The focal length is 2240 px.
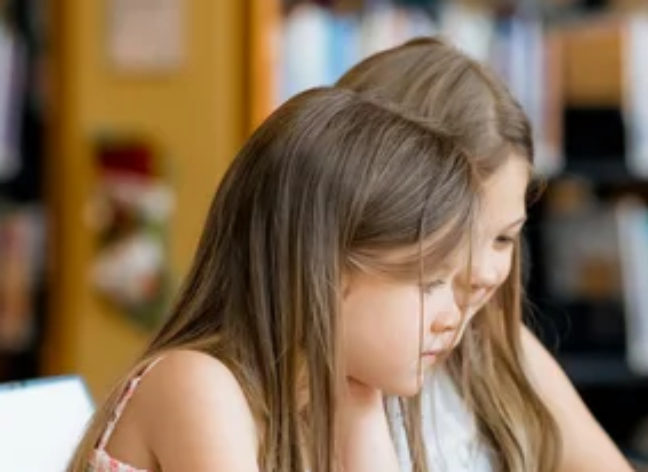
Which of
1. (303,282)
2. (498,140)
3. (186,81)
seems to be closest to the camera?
(303,282)

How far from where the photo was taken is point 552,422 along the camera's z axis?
7.15ft

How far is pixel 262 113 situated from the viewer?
4.19m

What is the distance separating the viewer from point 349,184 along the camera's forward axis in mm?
1818

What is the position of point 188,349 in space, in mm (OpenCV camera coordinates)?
(-106, 89, 1763)

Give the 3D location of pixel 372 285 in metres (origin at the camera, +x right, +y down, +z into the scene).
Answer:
(0.04, 0.04, 1.82)

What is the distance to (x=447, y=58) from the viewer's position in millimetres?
2201

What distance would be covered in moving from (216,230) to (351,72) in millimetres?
397

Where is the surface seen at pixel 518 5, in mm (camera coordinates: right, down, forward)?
(665, -785, 7669)

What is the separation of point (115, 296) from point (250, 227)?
251 centimetres

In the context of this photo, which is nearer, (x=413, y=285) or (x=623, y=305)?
(x=413, y=285)

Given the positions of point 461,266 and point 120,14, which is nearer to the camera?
point 461,266

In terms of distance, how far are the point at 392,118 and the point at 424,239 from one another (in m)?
0.11

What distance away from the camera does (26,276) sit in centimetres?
485

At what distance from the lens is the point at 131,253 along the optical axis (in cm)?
429

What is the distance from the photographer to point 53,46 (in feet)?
14.5

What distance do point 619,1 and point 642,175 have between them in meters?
3.53

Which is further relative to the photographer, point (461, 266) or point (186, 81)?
point (186, 81)

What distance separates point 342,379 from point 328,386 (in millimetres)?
17

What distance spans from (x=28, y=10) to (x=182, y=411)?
129 inches

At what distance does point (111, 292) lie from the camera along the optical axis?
4.31m

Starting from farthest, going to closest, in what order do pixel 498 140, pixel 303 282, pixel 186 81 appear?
pixel 186 81 → pixel 498 140 → pixel 303 282

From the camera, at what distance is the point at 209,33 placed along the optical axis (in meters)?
4.26
